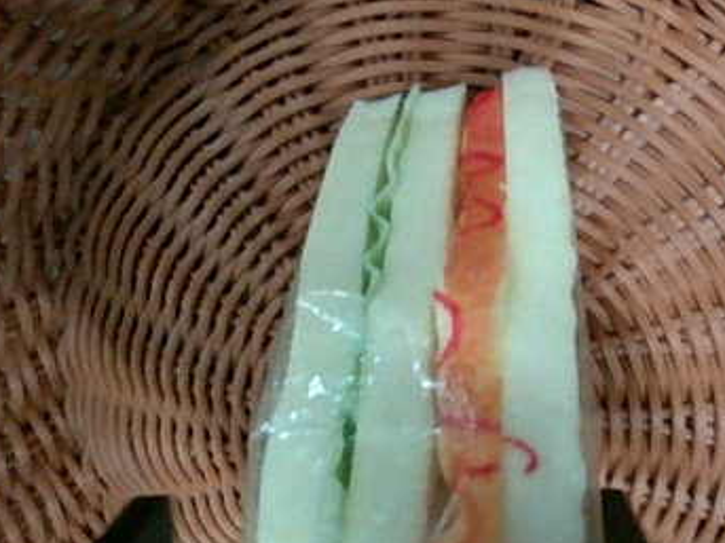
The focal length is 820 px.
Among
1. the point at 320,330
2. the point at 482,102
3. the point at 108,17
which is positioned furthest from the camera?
the point at 108,17

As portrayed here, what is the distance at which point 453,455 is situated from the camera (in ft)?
0.399

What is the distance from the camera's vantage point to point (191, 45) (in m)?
0.204

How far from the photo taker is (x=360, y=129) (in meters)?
0.170

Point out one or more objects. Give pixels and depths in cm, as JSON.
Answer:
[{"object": "sandwich", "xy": [438, 423], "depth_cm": 12.4}]

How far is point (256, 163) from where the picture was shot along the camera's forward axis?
0.203 meters

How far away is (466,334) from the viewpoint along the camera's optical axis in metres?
0.131

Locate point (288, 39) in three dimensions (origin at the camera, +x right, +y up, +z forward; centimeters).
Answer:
(-1.7, 5.5, 19.5)

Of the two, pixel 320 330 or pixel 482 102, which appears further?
pixel 482 102

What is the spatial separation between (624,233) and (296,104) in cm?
8.2

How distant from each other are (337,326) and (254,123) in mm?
80

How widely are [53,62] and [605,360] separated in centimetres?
14.5

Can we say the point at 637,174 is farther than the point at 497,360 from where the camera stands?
Yes

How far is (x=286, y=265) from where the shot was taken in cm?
20.7

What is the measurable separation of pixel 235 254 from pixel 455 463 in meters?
0.107

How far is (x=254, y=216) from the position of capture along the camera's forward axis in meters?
0.207

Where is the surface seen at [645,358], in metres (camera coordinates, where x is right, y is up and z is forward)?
(0.066, -0.020, 0.186)

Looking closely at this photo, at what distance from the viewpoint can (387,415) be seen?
4.99 inches
